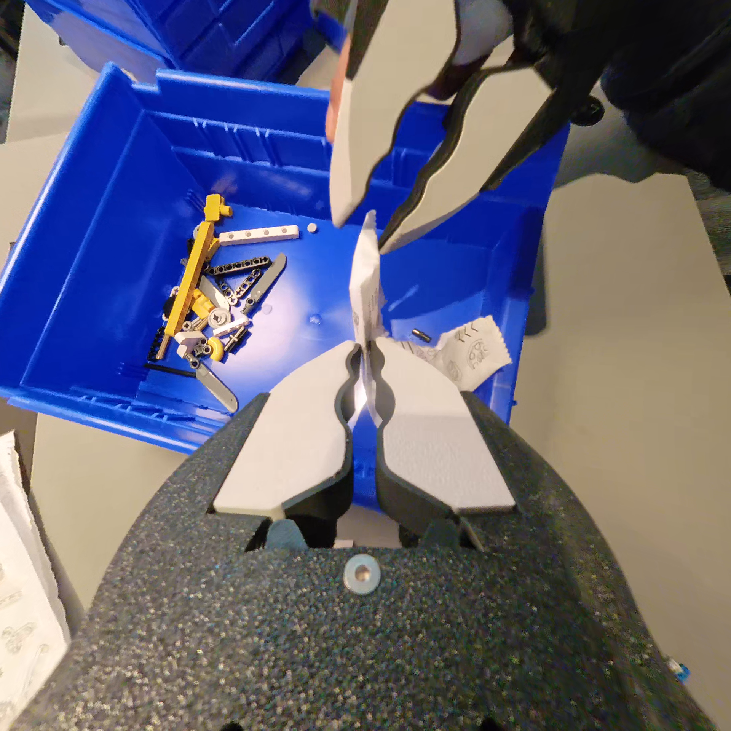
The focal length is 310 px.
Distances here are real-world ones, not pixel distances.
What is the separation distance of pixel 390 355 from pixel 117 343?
0.23 metres

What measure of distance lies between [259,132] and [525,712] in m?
0.27

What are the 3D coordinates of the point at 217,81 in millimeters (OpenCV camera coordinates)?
(-88, -169, 183)

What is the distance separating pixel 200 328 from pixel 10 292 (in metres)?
0.11

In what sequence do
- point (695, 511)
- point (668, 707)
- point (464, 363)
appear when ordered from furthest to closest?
point (695, 511)
point (464, 363)
point (668, 707)

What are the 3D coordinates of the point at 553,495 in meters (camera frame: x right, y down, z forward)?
(0.040, 0.028, 0.066)

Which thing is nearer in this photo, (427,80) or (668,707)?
(668,707)

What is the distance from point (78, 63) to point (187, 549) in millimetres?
726

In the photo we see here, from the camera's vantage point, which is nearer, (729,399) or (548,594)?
(548,594)

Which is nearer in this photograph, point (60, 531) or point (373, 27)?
point (373, 27)

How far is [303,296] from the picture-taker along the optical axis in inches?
10.32

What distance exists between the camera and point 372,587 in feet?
0.16

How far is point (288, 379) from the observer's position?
102mm

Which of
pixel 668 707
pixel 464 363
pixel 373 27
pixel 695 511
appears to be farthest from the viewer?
pixel 695 511

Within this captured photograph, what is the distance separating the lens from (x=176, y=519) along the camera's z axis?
62 mm

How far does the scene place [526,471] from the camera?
0.07 m

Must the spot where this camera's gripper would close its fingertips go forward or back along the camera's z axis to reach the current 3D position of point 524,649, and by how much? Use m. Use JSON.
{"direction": "back", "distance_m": 0.102}

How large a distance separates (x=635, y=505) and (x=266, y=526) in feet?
0.87

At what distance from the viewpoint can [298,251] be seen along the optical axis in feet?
0.89

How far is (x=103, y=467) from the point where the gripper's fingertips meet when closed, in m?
0.25

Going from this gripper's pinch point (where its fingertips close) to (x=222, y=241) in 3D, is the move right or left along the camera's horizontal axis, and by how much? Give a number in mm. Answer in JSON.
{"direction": "left", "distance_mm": 126}

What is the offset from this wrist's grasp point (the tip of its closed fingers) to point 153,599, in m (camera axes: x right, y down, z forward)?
(-0.034, 0.048, -0.094)

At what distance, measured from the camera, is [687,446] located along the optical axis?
0.22 metres

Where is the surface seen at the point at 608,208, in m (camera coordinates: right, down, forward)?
(0.204, -0.132, 0.258)

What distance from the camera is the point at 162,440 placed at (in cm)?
14.4

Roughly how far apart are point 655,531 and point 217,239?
404 millimetres

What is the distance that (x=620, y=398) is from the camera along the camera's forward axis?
228 millimetres
